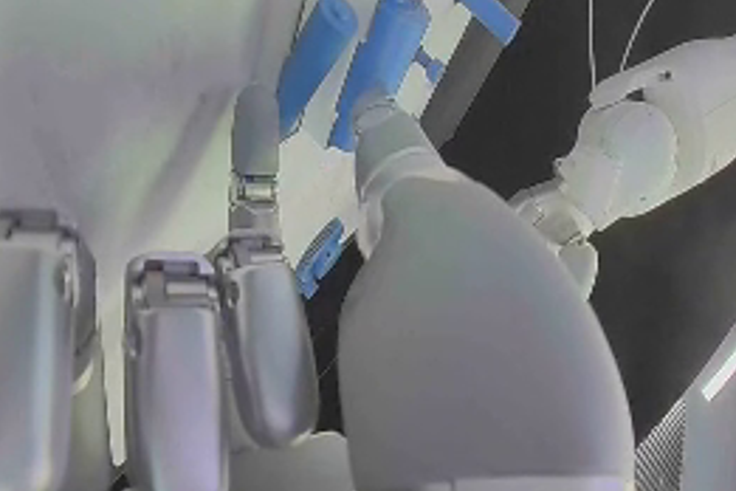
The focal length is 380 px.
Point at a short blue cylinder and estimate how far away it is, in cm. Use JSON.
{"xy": [399, 26], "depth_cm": 12.8}
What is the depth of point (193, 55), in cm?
10.0
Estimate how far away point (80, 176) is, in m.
0.09
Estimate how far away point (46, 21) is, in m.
0.06
